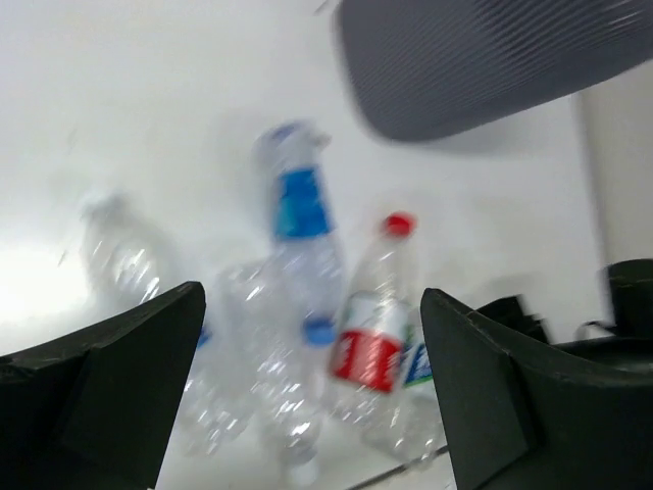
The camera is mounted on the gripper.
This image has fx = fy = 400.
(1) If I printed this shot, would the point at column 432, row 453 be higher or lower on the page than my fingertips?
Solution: In the shot, the point at column 432, row 453 appears lower than the fingertips.
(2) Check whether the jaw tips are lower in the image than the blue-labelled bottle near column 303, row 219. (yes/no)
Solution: Yes.
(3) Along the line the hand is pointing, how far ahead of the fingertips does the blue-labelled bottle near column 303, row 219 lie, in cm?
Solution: 16.8 cm more.
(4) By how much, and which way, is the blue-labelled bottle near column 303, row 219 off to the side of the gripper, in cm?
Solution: Estimate: 1.6 cm left.
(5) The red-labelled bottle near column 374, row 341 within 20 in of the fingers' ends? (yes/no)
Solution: yes
